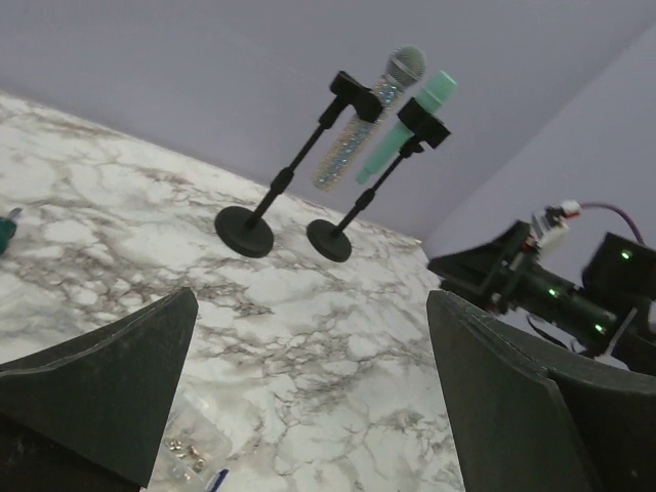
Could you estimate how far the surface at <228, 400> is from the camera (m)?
approximately 0.48 metres
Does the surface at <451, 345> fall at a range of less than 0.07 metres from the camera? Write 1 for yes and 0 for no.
0
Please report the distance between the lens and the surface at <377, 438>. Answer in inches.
approximately 23 inches
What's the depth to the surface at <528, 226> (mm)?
approximately 467 millimetres
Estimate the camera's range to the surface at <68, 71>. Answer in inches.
approximately 24 inches
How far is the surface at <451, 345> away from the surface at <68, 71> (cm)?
approximately 71 centimetres
